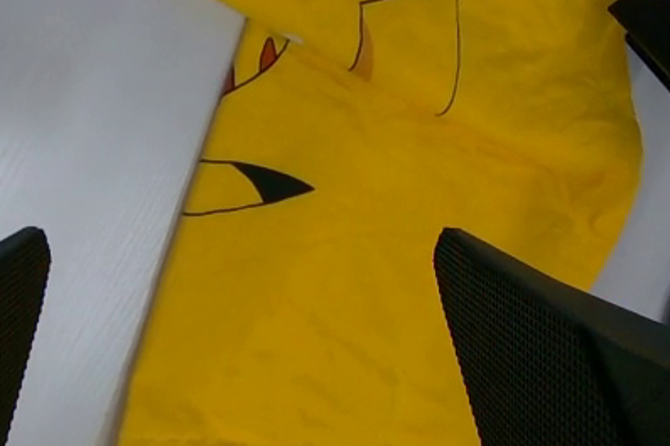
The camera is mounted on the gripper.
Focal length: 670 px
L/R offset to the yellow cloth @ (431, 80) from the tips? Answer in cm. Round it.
right: 12
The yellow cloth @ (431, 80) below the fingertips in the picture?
no
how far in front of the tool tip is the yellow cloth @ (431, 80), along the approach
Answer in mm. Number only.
232
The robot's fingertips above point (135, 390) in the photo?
yes
